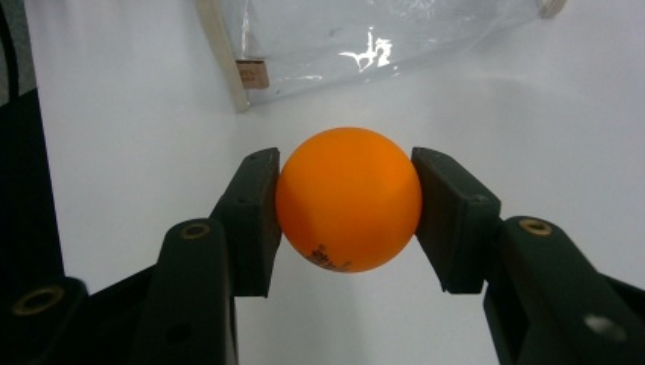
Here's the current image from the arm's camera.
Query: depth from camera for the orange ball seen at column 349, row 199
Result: 0.086 m.
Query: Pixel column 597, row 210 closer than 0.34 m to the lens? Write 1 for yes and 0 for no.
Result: 1
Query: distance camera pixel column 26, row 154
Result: 0.385 m.
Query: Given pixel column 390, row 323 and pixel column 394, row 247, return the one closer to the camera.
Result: Pixel column 394, row 247.
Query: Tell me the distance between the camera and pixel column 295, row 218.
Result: 0.091 m.
